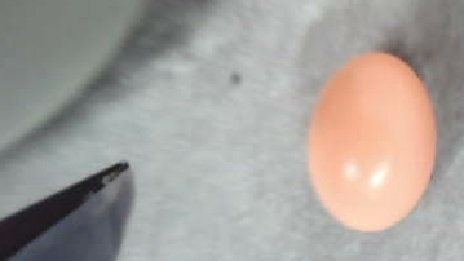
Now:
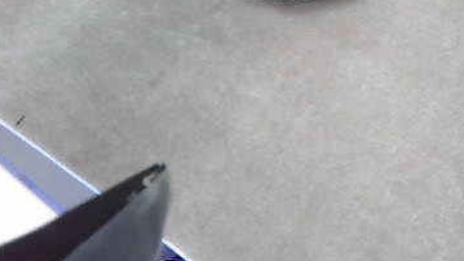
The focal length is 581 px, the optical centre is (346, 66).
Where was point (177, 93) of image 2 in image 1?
out of view
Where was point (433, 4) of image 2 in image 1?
[213, 123]
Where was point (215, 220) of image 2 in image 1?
out of view
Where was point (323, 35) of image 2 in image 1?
hidden
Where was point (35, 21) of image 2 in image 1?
out of view
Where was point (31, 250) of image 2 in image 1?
on the gripper
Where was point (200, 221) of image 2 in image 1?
out of view
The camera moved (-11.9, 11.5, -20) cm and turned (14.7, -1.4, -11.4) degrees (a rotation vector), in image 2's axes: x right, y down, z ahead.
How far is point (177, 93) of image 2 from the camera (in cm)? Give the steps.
Same point in image 1: out of view, so can't triangulate
Depth by eye ≈ 42.1 cm
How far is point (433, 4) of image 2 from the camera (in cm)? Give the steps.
Same point in image 1: (213, 123)
Lens distortion: small
Without the rotation = (213, 123) rotated by (-14.7, 1.4, 11.4) degrees = (197, 251)
Shift in y = 251 − 4 = 247 px
Pixels from centre = 251 − 66 = 185 px
Depth = (focal length × move down − pixels from centre × move ahead) ÷ shift = (581 × 11.5 − 185 × (-20)) ÷ 247 = (6681.5 − (-3700)) ÷ 247 = 10381.5 ÷ 247 = 42.0 cm
